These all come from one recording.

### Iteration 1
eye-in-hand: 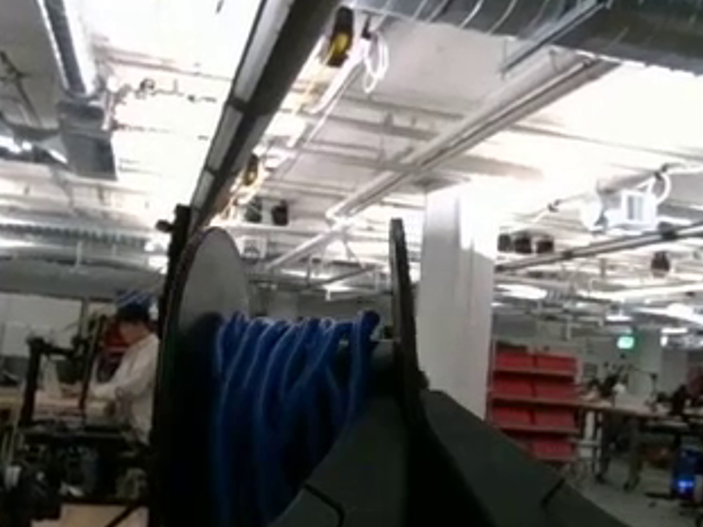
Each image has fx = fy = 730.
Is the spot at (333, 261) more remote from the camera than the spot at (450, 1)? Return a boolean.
True

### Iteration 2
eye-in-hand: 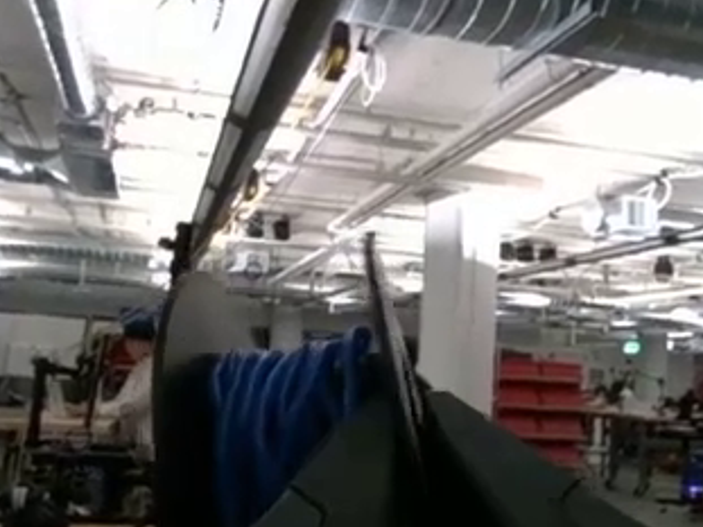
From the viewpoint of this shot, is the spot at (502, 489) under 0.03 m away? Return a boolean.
False
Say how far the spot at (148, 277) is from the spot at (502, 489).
Roughly 5.99 m
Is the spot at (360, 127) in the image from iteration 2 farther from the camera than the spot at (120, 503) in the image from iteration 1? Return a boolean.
True
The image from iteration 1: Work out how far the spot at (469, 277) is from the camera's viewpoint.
Roughly 5.49 m
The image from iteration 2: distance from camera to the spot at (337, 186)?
Roughly 5.82 m
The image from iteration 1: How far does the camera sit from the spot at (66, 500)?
Roughly 2.45 m
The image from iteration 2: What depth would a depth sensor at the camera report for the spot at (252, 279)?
Roughly 6.03 m
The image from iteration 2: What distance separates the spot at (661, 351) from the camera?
Roughly 5.79 m
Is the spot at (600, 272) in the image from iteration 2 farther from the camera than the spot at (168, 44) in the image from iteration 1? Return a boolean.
True
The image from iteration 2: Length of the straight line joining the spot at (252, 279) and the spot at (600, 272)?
Roughly 2.78 m
